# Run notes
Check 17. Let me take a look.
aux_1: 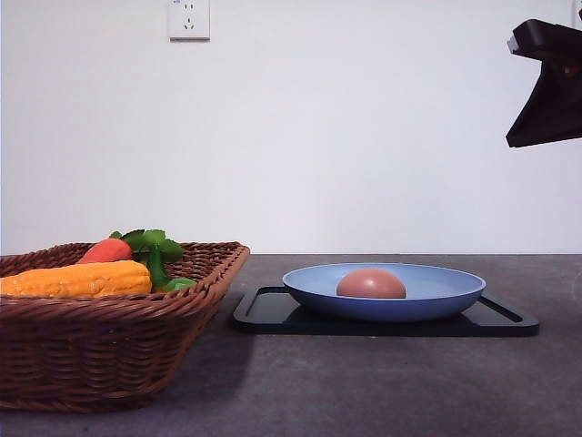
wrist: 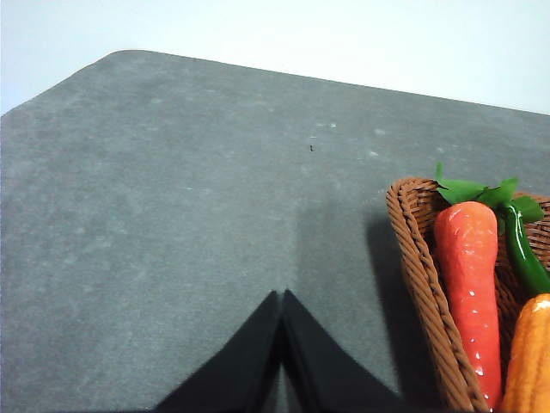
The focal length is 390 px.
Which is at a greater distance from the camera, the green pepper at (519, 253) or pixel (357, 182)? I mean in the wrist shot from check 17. Pixel (357, 182).
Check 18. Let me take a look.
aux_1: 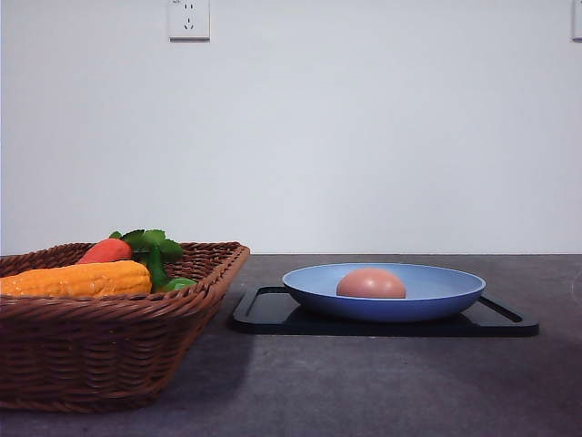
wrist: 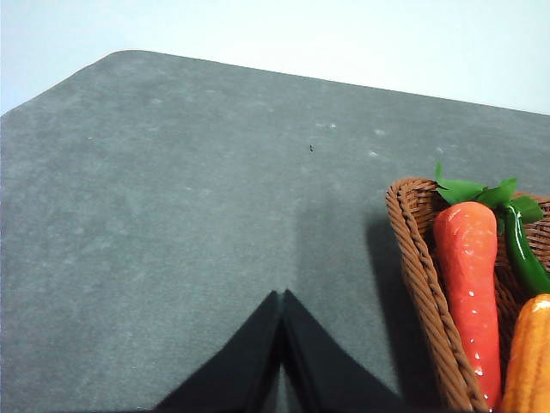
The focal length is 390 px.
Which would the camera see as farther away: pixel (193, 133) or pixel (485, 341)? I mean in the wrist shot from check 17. Pixel (193, 133).
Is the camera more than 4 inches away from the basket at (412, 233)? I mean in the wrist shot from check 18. Yep.
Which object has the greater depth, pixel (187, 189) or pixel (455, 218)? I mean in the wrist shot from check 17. Pixel (187, 189).
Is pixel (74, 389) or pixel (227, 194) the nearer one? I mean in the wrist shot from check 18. Pixel (74, 389).
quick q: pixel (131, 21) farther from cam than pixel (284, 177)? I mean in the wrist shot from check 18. Yep.
